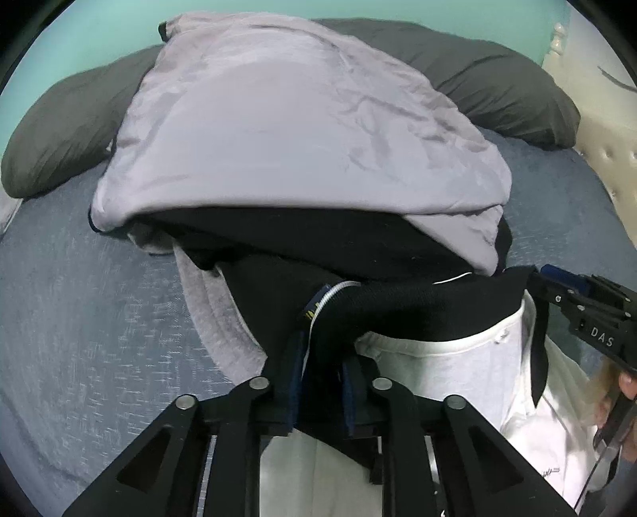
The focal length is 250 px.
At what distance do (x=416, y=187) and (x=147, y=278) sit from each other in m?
0.250

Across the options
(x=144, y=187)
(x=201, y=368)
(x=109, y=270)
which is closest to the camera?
(x=144, y=187)

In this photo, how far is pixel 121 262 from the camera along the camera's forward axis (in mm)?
207

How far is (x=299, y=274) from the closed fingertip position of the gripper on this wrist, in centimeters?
3.4

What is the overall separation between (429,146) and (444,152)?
0.018 m

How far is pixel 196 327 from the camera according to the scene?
17.2cm

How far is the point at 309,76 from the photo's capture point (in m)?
0.151

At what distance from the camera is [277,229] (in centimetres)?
13.1

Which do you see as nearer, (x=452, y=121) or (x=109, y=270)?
(x=109, y=270)

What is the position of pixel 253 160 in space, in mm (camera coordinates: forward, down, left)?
(135, -67, 39)

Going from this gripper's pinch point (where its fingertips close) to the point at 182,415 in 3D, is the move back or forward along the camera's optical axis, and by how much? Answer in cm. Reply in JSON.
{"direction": "back", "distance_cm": 7.2}

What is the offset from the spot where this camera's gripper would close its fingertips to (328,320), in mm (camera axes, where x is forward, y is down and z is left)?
(-8, -9, -6)

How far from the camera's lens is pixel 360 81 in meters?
0.165

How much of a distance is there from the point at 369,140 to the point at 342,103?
0.039m

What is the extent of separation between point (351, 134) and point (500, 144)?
49.2cm

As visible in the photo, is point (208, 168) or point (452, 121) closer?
point (208, 168)

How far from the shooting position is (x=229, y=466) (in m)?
0.042

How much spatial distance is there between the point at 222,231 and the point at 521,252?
1.083 ft

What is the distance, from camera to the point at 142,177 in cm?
12.8

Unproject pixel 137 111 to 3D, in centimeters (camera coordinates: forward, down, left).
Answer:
(18.2, -18.7, 21.1)

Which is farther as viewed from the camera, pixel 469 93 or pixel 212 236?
pixel 469 93

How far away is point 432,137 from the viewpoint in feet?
0.588

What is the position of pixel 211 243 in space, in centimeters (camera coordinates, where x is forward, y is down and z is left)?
(14.3, -1.7, 6.6)

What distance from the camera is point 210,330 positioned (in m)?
0.168

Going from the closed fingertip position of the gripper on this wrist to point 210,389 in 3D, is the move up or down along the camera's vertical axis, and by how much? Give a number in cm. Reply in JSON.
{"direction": "down", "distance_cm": 5.2}

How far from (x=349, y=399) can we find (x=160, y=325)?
0.175 meters

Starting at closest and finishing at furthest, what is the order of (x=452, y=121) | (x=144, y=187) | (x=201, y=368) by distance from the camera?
1. (x=144, y=187)
2. (x=201, y=368)
3. (x=452, y=121)
